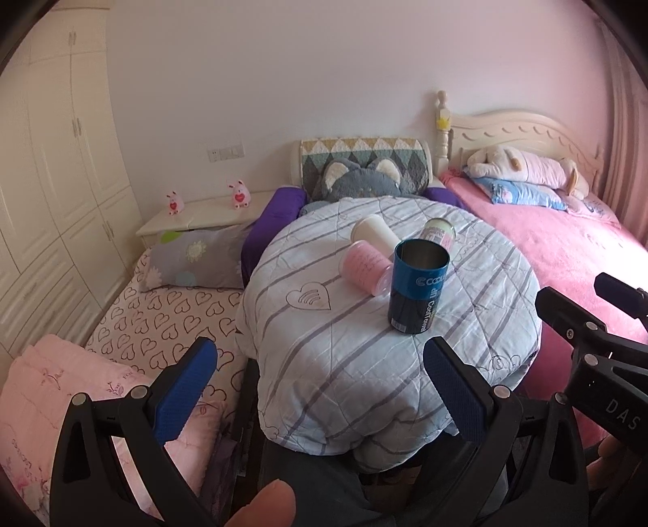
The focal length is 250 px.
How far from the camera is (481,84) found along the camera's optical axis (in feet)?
3.073

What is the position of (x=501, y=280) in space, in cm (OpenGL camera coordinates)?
(32.5, -2.3, -35.6)

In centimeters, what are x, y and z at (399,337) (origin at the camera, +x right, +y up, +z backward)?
(10.5, -9.2, -30.3)

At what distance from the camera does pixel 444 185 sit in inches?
45.54

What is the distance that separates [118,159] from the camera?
1.341 meters

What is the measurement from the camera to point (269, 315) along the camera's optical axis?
0.363 metres

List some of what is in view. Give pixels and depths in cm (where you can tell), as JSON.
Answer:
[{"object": "blue cup", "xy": [417, 286], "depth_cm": 25.7}, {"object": "pink-and-green can", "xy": [438, 233], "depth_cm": 38.2}, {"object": "wardrobe", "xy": [49, 183]}, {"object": "white cup", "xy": [377, 237], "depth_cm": 40.5}, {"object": "grey pillow", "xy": [195, 260], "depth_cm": 109.4}, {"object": "round table", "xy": [365, 365], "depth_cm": 27.8}]

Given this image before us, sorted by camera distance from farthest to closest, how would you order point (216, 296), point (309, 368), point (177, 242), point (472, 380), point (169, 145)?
point (169, 145) > point (177, 242) > point (216, 296) > point (309, 368) > point (472, 380)

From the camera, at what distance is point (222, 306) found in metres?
0.991

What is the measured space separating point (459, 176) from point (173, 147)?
187.4 centimetres

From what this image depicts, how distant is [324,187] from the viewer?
3.812ft

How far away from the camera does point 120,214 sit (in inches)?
57.60

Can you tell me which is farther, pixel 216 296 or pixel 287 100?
pixel 287 100

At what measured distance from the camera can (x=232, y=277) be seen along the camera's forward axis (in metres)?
1.063

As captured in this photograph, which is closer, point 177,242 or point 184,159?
point 177,242

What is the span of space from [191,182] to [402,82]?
1498mm

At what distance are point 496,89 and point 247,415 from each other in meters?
2.064

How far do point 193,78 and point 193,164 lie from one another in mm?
607
